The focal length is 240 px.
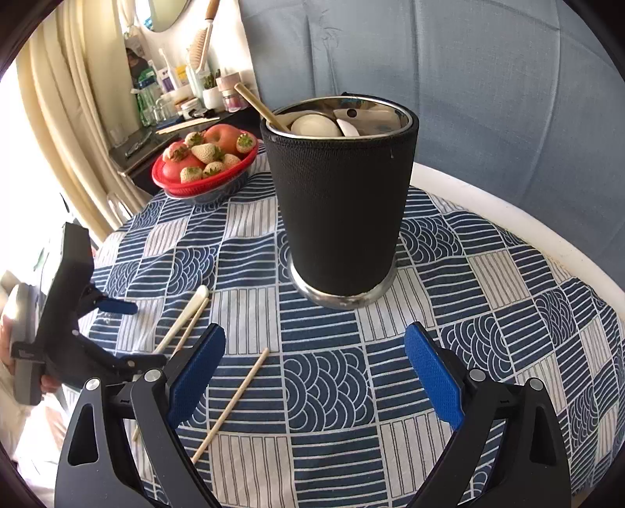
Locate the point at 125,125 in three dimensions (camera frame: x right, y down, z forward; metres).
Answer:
(-0.770, -0.554, 0.648)

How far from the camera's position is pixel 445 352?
82mm

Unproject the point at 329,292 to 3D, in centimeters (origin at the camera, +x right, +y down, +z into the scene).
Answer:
(1.7, 3.0, 22.0)

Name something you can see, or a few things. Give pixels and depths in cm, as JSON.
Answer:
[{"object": "black utensil holder", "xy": [340, 203], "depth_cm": 13.9}]

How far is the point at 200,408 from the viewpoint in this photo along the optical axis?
17.2 centimetres

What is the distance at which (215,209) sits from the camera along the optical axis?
0.346m

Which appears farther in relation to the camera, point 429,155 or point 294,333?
point 429,155

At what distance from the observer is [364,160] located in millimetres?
116

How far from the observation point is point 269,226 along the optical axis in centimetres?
30.7

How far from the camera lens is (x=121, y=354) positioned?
0.207 meters

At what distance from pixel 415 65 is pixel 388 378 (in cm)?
38.8

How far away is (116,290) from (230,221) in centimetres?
20.9

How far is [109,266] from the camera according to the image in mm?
301

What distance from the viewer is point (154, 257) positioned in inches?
11.74

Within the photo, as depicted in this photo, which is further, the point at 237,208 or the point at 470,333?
the point at 237,208

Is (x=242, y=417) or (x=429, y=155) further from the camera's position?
(x=429, y=155)

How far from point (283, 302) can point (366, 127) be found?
17.9cm

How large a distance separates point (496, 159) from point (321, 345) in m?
0.348
